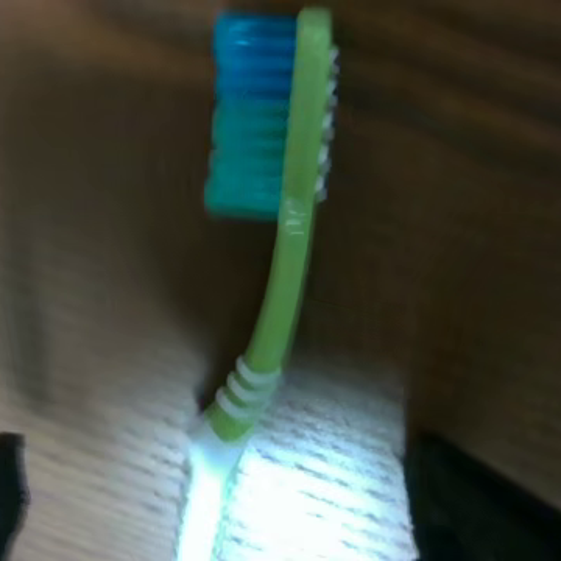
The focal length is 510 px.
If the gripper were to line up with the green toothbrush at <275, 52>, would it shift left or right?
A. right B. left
A
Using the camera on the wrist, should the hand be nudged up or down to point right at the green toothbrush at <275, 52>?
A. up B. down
A
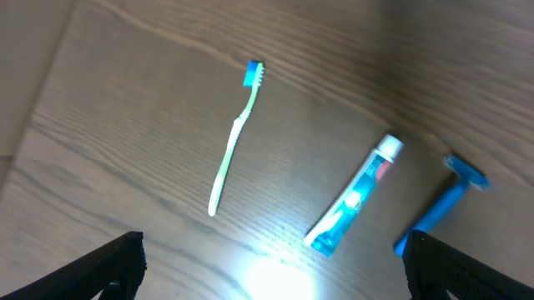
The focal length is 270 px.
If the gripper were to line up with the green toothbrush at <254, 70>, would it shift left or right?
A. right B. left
B
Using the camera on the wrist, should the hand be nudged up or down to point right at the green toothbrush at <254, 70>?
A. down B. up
B
